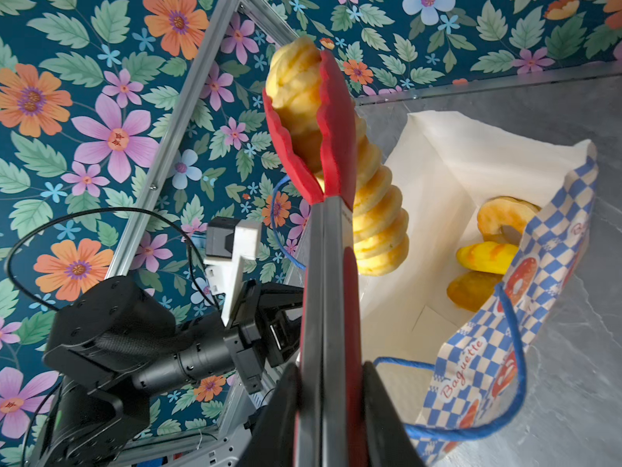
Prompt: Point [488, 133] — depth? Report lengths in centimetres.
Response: about 20.9 centimetres

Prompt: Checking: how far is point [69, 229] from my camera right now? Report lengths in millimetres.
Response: about 530 millimetres

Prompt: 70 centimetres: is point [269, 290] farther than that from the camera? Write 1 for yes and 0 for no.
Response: 0

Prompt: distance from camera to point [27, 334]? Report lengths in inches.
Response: about 21.1 inches

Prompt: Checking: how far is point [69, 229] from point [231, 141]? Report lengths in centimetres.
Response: about 35.8 centimetres

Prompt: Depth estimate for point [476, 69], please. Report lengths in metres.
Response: about 0.495 metres

